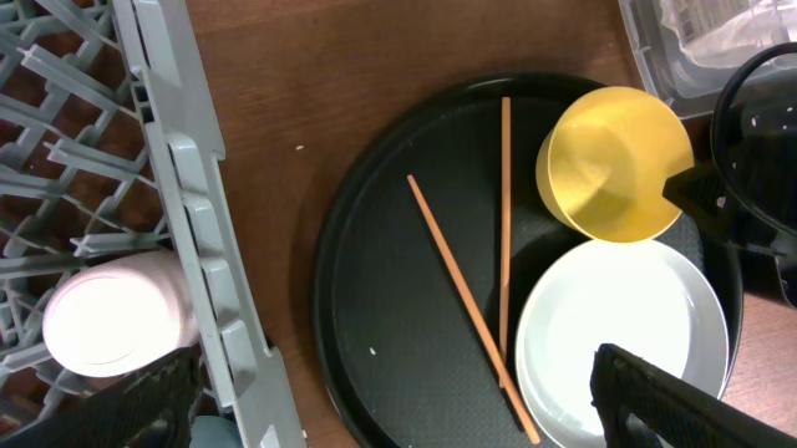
**By how much, and which way, is the yellow bowl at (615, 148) off to the side of the gripper?
1: 0.188 metres to the left 2: 0.188 metres to the right**
2

**Give me the in-plane correction for aiming the gripper at the chopstick at (521, 411).
1: 0.099 metres to the left, 0.207 metres down 2: 0.099 metres to the left, 0.207 metres up 3: 0.099 metres to the right, 0.207 metres down 4: 0.099 metres to the right, 0.207 metres up**
3

**Which of the black tray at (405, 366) or the white plate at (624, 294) is nearest the gripper's fingertips?
1: the white plate 2: the black tray**
2

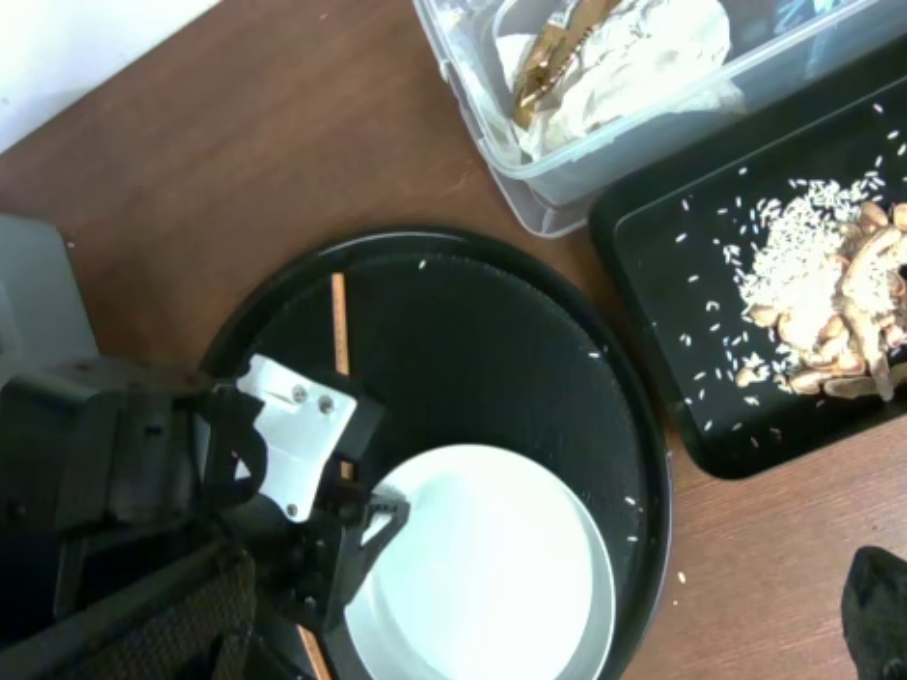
**By how much, and which way, is the black tray at (493, 366) off to the side of the gripper?
1: 0.037 metres to the left 2: 0.037 metres to the right**
1

